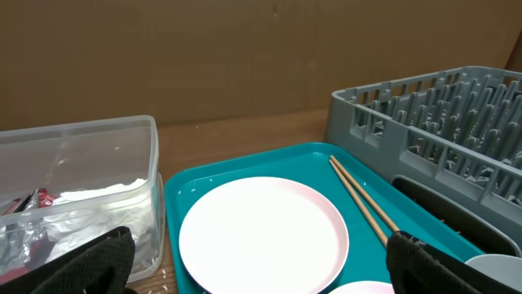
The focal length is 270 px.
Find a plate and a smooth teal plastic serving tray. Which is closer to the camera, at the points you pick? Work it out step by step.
Plate: pixel (263, 232), depth ≈ 31.3 cm
Smooth teal plastic serving tray: pixel (296, 162), depth ≈ 45.3 cm
Comparison: 31.3 < 45.3
Answer: plate
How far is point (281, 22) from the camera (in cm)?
55.4
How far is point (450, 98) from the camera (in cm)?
65.1
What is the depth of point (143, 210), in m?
0.251
